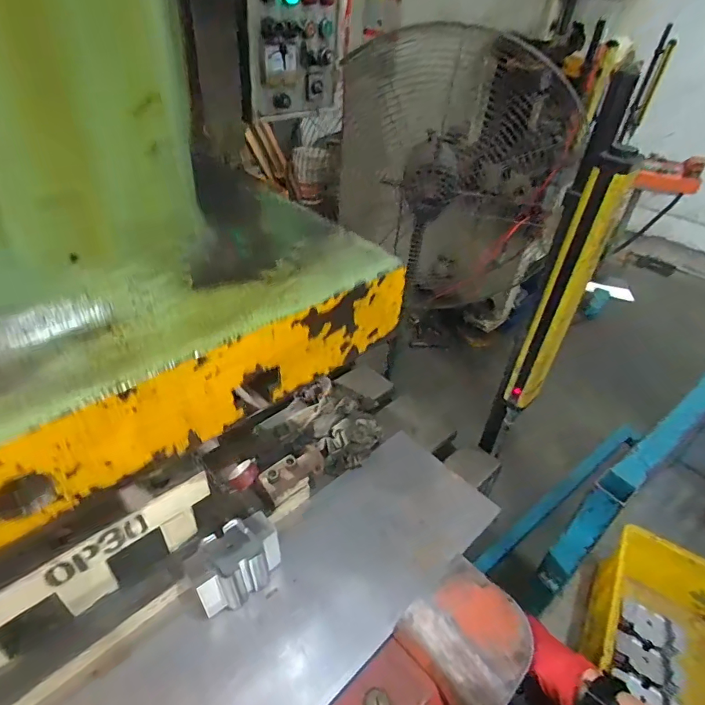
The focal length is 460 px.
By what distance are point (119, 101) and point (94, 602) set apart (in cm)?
50.0

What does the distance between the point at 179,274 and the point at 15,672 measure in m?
0.468

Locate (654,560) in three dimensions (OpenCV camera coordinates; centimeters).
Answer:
(54.3, 37.3, 82.1)

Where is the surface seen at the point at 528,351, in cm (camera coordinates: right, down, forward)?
(24.1, -0.1, 62.8)

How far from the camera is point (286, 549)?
0.597 m

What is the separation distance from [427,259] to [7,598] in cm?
203.2

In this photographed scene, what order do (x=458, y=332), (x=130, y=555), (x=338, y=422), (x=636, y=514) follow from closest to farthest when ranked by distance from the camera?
(x=130, y=555)
(x=338, y=422)
(x=636, y=514)
(x=458, y=332)

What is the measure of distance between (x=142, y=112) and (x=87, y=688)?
0.537 m

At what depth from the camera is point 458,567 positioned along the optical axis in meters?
0.562

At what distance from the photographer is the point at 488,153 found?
2.083 meters

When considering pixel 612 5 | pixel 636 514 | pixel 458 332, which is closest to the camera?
pixel 636 514

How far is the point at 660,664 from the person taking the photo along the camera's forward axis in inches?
25.60

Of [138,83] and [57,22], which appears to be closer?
[57,22]

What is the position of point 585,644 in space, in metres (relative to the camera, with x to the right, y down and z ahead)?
(0.375, 0.469, 0.734)

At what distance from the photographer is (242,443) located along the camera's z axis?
0.695m

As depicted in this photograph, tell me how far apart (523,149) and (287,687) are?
2003 millimetres

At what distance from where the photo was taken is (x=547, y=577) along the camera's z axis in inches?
26.51

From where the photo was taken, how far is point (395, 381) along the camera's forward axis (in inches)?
96.76

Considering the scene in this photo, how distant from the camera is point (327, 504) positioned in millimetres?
657

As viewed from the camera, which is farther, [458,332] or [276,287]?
[458,332]

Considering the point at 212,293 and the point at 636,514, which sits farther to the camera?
the point at 636,514

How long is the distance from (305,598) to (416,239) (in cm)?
101.1

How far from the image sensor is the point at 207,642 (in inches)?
20.18
